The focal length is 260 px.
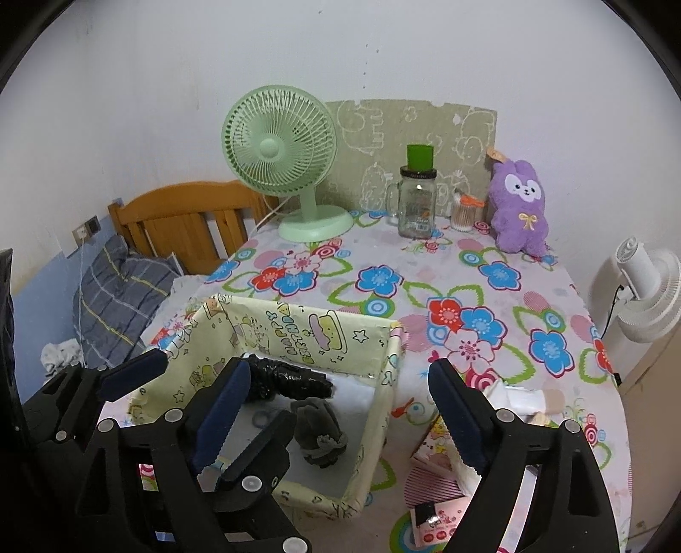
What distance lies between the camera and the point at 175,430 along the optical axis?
0.207 feet

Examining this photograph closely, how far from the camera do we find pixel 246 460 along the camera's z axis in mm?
77

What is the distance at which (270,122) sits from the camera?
1.140 feet

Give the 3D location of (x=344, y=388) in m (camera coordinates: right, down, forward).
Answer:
(0.006, 0.098, 0.256)

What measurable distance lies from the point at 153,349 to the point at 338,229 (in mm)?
457

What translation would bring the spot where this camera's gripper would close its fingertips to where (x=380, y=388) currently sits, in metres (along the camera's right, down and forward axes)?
(0.027, 0.026, 0.033)

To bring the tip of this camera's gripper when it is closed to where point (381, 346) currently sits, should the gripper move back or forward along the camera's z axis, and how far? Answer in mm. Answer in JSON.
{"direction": "forward", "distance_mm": 91}

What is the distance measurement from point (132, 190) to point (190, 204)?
41.8 cm

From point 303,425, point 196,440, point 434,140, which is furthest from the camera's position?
point 434,140

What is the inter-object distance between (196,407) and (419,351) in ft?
0.871

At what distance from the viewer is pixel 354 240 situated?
519mm

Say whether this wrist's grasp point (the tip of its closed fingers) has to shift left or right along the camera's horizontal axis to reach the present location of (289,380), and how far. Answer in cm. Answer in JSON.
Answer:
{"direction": "left", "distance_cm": 4.5}

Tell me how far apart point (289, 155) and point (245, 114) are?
113mm

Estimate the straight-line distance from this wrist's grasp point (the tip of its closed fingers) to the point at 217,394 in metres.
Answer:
0.064

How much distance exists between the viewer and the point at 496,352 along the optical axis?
10.83 inches

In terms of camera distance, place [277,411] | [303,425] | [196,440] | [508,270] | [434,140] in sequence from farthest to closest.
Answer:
[434,140], [508,270], [277,411], [303,425], [196,440]

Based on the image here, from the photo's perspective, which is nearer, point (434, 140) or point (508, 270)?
point (508, 270)

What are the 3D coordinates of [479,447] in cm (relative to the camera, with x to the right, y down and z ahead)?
(4.4, 4.9, 6.2)

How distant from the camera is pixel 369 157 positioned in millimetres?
556

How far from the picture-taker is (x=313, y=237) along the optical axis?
0.528m

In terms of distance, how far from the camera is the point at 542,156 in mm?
408

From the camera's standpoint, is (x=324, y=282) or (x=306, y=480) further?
(x=324, y=282)

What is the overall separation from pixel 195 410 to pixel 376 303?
31.2 centimetres

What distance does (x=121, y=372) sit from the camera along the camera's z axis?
109 mm

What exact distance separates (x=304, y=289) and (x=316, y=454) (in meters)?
0.272

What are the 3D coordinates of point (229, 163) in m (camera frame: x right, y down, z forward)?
(-0.208, -0.246, 0.428)
